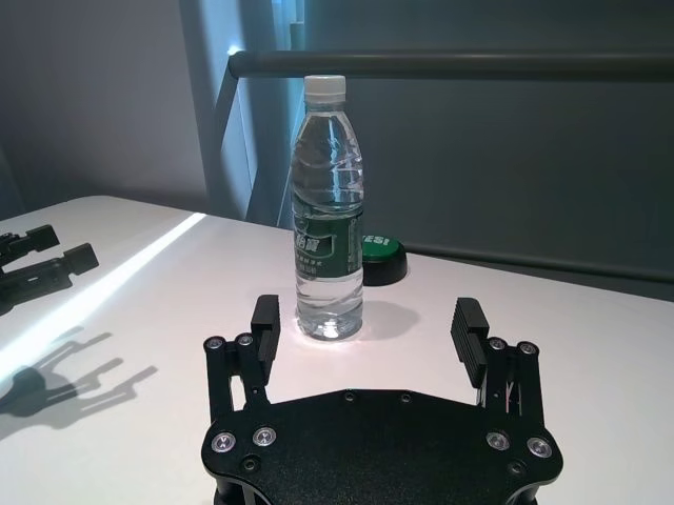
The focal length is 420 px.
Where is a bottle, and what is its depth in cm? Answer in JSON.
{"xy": [326, 165], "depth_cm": 31.0}
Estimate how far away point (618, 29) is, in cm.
75.3
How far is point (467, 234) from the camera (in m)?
1.009
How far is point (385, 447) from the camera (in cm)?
10.0
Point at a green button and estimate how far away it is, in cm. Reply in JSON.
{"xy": [380, 247], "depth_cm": 47.6}
